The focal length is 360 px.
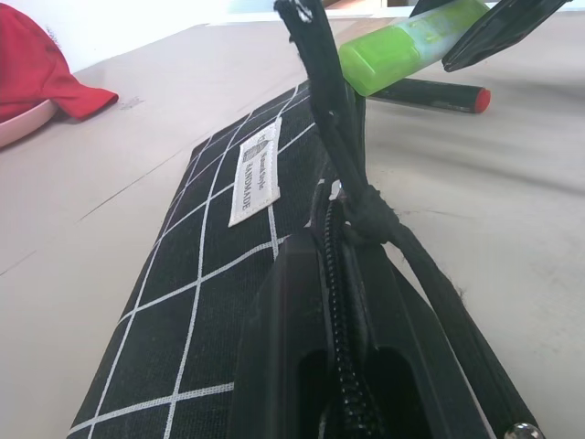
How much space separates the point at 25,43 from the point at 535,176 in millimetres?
487

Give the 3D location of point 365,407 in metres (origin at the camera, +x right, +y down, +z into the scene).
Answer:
(0.011, 0.030, 0.057)

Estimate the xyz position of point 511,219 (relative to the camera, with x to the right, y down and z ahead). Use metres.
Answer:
(0.105, 0.000, 0.172)

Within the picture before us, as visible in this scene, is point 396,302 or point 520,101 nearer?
point 396,302

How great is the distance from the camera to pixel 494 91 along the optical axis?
0.930ft

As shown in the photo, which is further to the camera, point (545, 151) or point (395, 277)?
point (545, 151)

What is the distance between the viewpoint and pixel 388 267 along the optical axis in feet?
0.232

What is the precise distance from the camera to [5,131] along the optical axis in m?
0.343

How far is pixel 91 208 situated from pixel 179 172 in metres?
0.064

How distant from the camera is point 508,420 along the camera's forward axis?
0.080 meters

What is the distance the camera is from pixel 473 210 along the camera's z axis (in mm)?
180

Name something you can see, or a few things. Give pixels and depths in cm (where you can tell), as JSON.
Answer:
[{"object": "small white label", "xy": [253, 171], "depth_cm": 16.6}, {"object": "red marker", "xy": [430, 96], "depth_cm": 27.8}, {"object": "knotted black pull cord", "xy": [333, 138]}]

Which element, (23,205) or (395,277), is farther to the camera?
(23,205)

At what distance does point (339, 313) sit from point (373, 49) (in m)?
0.153

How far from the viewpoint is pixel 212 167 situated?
8.58 inches

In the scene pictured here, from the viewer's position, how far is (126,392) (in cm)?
11.4

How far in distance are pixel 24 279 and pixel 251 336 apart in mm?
192

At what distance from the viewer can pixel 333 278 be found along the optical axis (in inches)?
2.67
